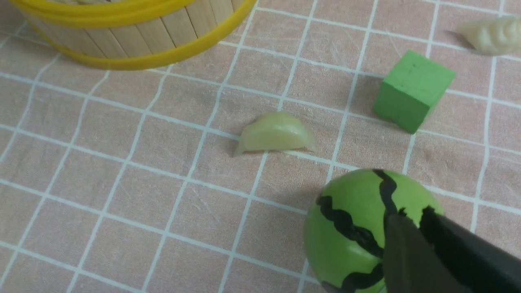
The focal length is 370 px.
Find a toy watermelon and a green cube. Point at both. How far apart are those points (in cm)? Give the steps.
Toy watermelon: pixel (371, 193), depth ≈ 18.1 cm
Green cube: pixel (418, 79), depth ≈ 24.0 cm
Offset across the image ≈ 8.2 cm
Depth offset = 24.0 − 18.1 = 5.9 cm
Total distance = √(offset across the image² + depth offset²) = √(8.2² + 5.9²) = 10.1 cm
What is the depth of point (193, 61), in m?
0.30
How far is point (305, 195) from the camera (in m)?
0.26
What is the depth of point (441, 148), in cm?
26.0
